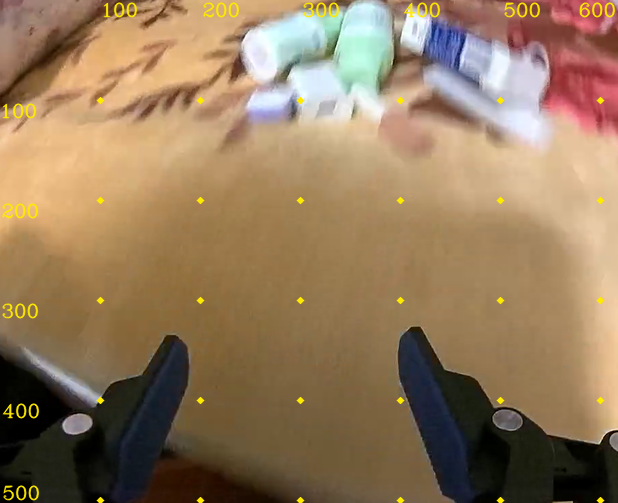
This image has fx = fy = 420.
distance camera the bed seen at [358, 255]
About 17.5 cm
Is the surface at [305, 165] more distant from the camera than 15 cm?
Yes
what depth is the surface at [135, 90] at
About 34.8 cm
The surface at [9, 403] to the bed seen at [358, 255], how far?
About 30.4 cm
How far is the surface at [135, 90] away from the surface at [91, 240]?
About 21.6 cm
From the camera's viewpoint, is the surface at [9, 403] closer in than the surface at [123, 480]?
No
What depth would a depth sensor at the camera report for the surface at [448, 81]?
About 29.0 cm
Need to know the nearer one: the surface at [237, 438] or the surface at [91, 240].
The surface at [237, 438]
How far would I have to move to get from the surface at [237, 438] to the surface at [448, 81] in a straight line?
About 28.1 cm
